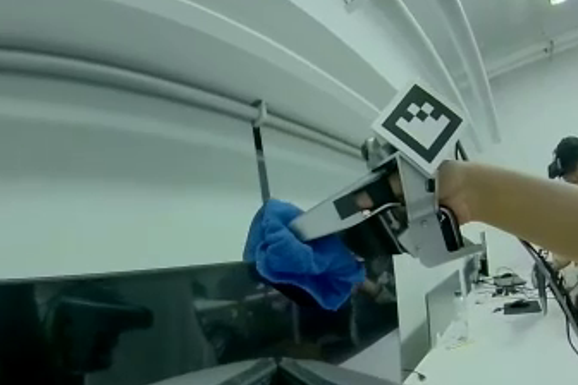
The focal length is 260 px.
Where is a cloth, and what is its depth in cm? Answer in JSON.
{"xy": [324, 268], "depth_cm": 25.7}
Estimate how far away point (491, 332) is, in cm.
93.5
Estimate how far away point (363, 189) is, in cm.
22.5
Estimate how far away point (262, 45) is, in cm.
69.1
